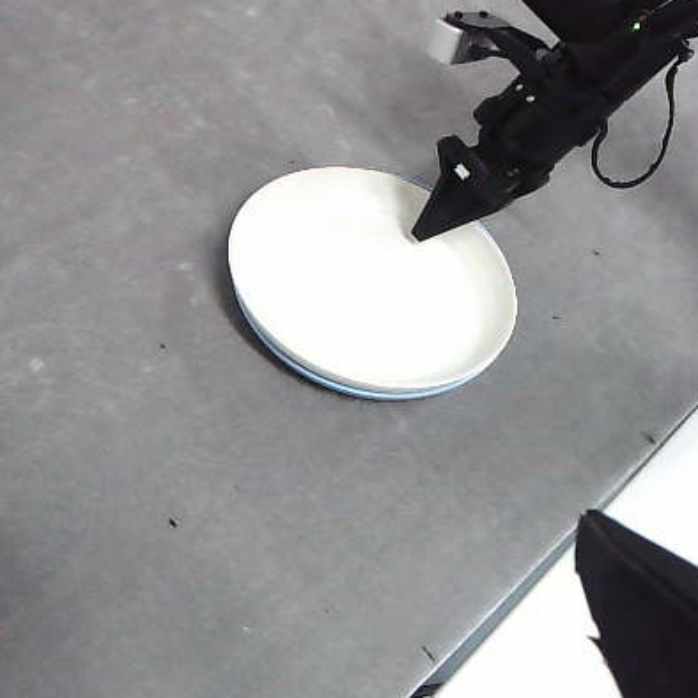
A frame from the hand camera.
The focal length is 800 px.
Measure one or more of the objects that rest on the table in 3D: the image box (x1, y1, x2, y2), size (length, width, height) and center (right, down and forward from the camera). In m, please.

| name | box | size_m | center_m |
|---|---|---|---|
| white plate | [229, 167, 517, 399] | [0.196, 0.187, 0.023] | [0.013, -0.047, 0.570] |

